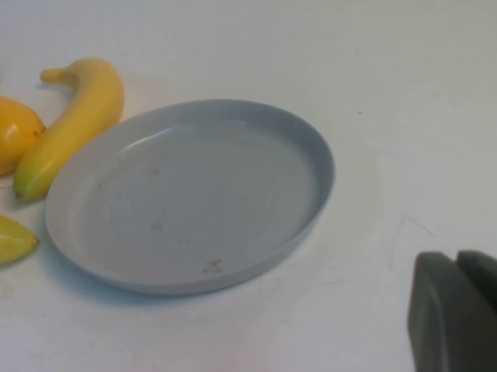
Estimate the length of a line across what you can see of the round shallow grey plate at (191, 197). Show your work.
Actual span ≈ 18.7 cm
Opposite edges: (47, 224), (333, 172)
Span in pixels = √((333 − 47)² + (224 − 172)²) = 291 px
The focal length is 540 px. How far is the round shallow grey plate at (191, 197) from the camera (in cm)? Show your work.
Distance from the camera = focal length × actual span ÷ span in pixels = 540 × 18.7 ÷ 291 = 34.7 cm
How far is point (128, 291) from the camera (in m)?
0.31
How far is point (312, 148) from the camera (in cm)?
37.6
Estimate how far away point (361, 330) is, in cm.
27.0
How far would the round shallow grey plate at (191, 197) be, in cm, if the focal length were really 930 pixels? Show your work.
Distance from the camera = focal length × actual span ÷ span in pixels = 930 × 18.7 ÷ 291 = 59.8 cm
